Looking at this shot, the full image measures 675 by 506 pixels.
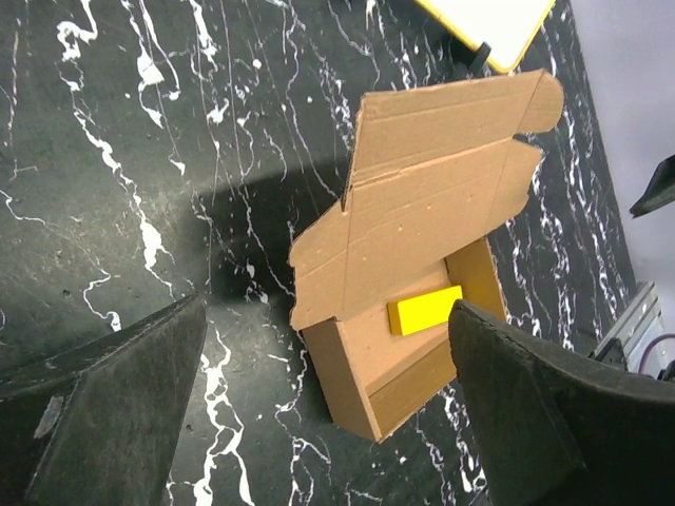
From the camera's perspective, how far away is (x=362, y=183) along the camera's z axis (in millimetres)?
224

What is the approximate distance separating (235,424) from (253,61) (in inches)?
10.17

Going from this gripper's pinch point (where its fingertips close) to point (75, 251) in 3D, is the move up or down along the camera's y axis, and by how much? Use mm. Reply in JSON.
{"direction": "up", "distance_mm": 21}

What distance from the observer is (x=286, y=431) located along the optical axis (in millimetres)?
297

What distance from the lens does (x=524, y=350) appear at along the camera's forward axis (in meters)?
0.09

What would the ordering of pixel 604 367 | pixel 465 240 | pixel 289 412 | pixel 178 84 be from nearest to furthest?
1. pixel 604 367
2. pixel 178 84
3. pixel 289 412
4. pixel 465 240

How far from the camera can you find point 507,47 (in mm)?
447

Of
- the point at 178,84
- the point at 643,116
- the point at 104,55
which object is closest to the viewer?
the point at 104,55

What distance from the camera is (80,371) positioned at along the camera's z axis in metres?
0.08

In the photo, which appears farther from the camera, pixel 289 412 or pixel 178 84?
pixel 289 412

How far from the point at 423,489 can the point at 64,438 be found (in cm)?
37.7

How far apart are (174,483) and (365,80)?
34.3cm

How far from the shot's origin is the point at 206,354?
0.879ft

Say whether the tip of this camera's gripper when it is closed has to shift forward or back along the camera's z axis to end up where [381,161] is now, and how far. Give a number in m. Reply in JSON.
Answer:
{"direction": "forward", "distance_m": 0.074}

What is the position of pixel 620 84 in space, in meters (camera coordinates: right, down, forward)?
(0.475, -0.280, 0.668)

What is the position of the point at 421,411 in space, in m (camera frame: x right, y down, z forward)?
(0.084, 0.143, 0.379)

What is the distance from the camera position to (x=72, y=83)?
0.768 feet

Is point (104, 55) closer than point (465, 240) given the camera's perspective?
Yes

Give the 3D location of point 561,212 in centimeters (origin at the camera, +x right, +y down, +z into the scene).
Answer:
(32.2, -6.0, 57.0)

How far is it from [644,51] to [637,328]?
1.467ft

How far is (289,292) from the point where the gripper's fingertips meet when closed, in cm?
16.1

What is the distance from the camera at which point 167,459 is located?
114 mm

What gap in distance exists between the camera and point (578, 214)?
59.8cm

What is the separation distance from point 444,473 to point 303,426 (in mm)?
175

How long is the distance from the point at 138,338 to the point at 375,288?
0.651ft

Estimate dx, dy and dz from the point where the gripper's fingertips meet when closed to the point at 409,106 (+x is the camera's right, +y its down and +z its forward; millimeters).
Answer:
(43, -95, 62)

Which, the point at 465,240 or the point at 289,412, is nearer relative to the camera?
the point at 289,412
